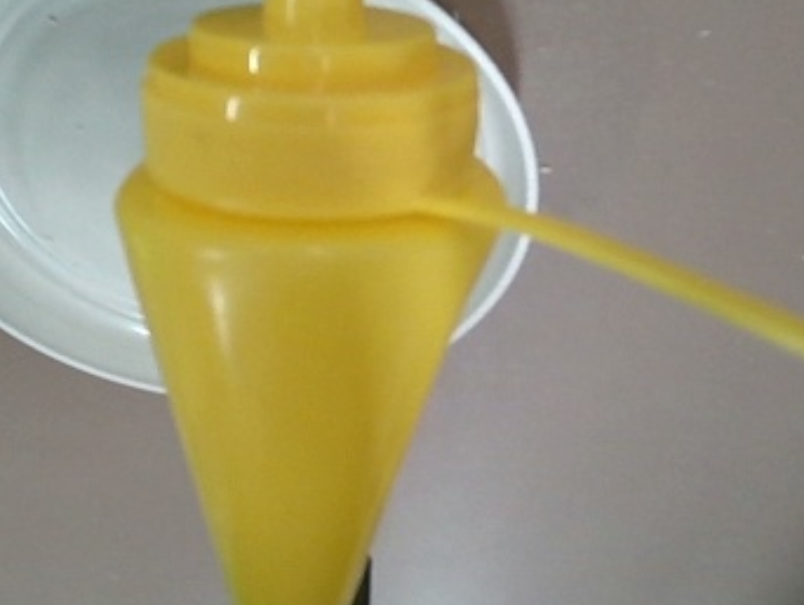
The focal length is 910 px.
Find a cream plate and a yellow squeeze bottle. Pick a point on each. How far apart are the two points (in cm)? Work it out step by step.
Cream plate: pixel (10, 140), depth ≈ 28.8 cm
Yellow squeeze bottle: pixel (304, 293), depth ≈ 10.4 cm
Gap in the image plane ≈ 11.8 cm
Depth gap = 28.8 - 10.4 = 18.4 cm
Straight-line distance = √(gap in the image plane² + depth gap²) = √(11.8² + 18.4²) = 21.9 cm
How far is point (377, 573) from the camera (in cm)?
57.7
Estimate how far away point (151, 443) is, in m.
0.446
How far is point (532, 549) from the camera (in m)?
0.559
